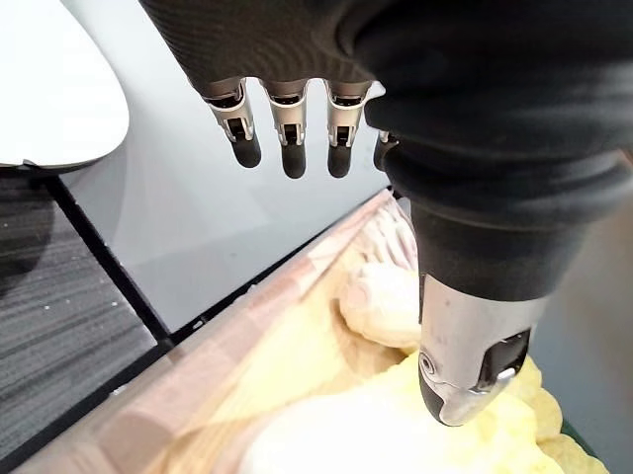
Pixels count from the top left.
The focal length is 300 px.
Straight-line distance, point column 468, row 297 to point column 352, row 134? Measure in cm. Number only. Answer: 11.3
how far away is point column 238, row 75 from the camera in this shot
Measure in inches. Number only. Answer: 3.5
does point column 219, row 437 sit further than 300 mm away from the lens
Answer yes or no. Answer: No.
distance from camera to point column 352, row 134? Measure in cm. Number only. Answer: 16.5
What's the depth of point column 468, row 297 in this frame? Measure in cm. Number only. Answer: 8.5
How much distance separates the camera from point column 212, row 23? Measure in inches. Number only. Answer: 2.7
